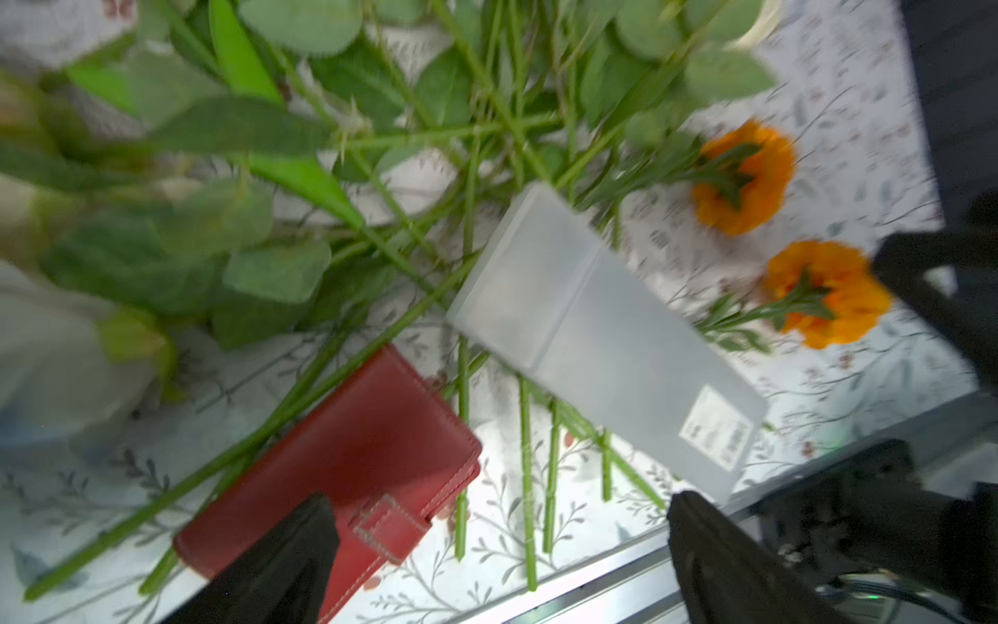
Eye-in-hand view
Going 10 cm along the direction the fingers point: short of the red stitched leather wallet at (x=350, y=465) still?
=> No.
lateral delta fingertips to the red stitched leather wallet
A rough figure will do. Tell me briefly.
=> It comes to 7 cm to the left.
